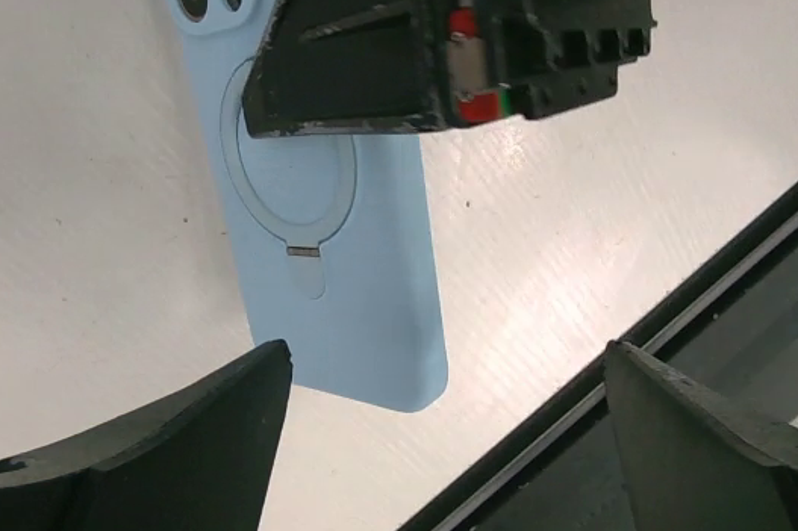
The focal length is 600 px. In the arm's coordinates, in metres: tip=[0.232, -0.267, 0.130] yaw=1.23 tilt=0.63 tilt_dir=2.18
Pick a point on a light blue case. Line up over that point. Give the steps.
Light blue case: at (326, 212)
Going straight down, the gripper lands at: (419, 322)
Error right in the picture: about -0.019 m
Error up in the picture: about 0.026 m
Picture right, in the arm's axes = (cos(yaw), sin(yaw)) = (cos(1.23), sin(1.23)) = (0.334, 0.942)
Picture up, in the arm's axes = (-sin(yaw), cos(yaw)) = (-0.942, 0.334)
Move = error right * picture right + error up * picture up = -0.019 * (0.334, 0.942) + 0.026 * (-0.942, 0.334) = (-0.031, -0.009) m
Target = tip + move = (0.232, -0.267) + (-0.031, -0.009) = (0.201, -0.276) m
Distance to move = sqrt((-0.031)^2 + (-0.009)^2) = 0.032 m
Lined up already (within 0.02 m)? 0.032 >= 0.02, so no
